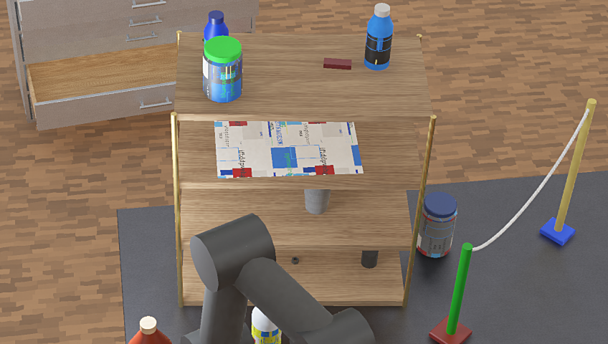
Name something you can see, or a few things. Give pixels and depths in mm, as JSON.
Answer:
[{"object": "block", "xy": [337, 64], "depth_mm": 2433}, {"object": "jar", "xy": [437, 224], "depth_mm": 2753}]

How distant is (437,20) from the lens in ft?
15.219

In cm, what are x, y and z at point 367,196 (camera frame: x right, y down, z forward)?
(14.1, 5.5, 269.1)

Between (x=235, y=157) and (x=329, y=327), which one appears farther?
(x=235, y=157)

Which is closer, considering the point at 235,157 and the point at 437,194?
the point at 235,157

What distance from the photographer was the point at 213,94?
232.8cm

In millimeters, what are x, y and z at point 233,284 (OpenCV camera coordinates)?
(-124, 197, 2130)

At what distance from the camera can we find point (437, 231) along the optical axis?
2.769 m

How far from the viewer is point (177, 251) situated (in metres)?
2.567

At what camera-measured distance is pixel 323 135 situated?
2.562m

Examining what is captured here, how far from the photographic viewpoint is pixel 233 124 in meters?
2.575

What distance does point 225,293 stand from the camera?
2185mm

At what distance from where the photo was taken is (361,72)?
2433 millimetres

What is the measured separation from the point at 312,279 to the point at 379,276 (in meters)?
0.154

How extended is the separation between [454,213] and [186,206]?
0.609 meters

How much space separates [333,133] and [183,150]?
317mm

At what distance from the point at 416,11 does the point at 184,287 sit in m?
2.265

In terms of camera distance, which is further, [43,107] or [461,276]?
[43,107]
